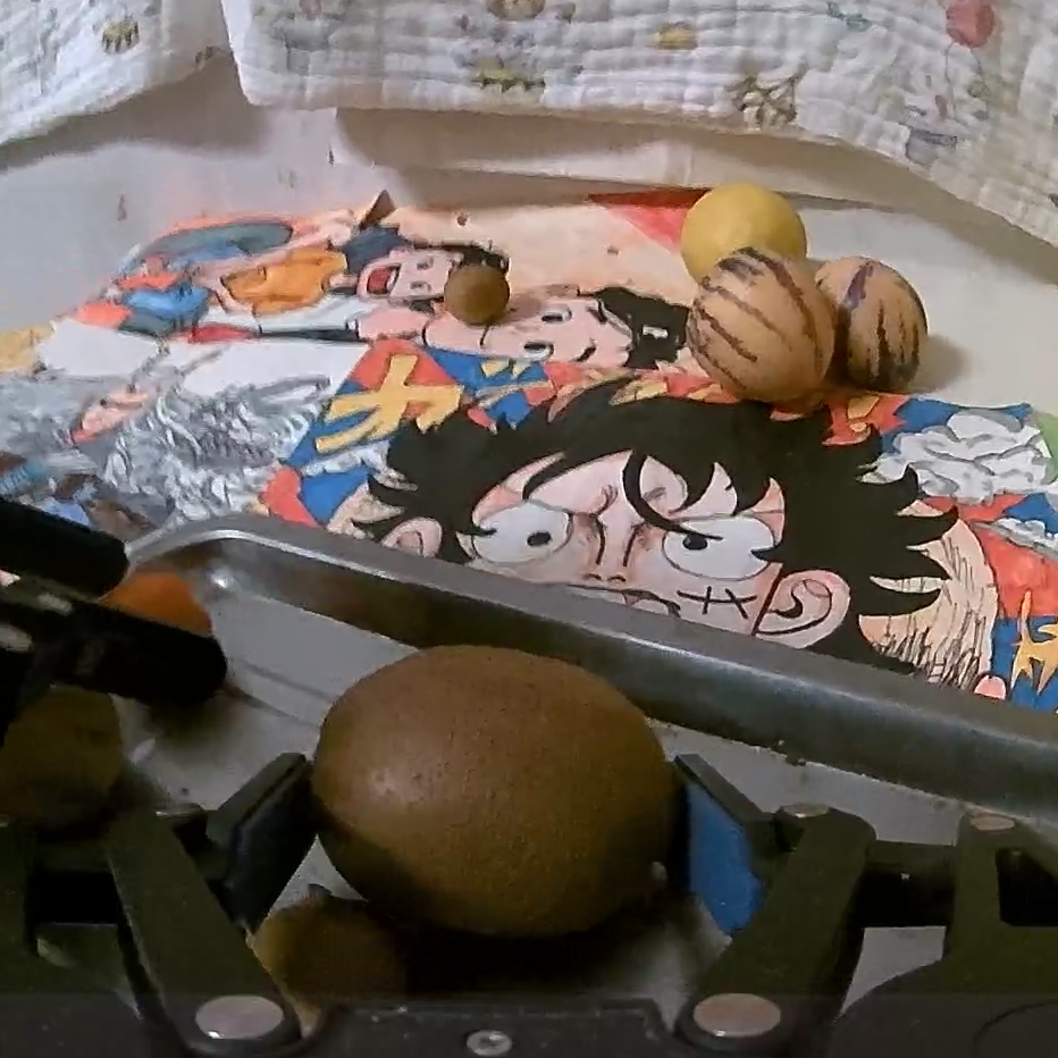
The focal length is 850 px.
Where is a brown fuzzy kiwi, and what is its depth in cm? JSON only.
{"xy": [489, 791], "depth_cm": 11.4}
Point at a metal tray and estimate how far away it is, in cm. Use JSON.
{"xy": [307, 607], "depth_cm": 23.3}
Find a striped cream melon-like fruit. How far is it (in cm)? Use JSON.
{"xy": [761, 320], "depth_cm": 26.0}
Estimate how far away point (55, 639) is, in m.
0.135
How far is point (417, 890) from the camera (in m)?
0.115
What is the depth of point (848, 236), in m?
0.382
